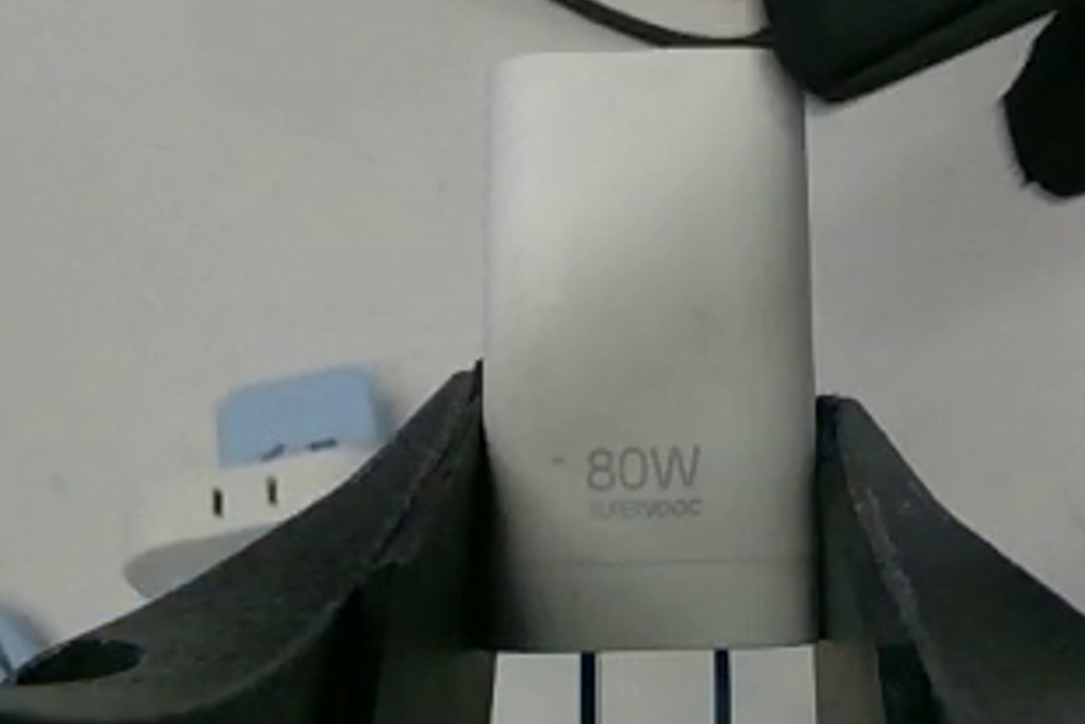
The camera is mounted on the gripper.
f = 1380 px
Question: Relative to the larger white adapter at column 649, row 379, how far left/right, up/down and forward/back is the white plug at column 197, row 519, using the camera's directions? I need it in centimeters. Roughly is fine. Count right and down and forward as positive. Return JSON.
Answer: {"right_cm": -11, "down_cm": 5, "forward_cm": 19}

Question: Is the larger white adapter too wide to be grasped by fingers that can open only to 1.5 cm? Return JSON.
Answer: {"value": true}

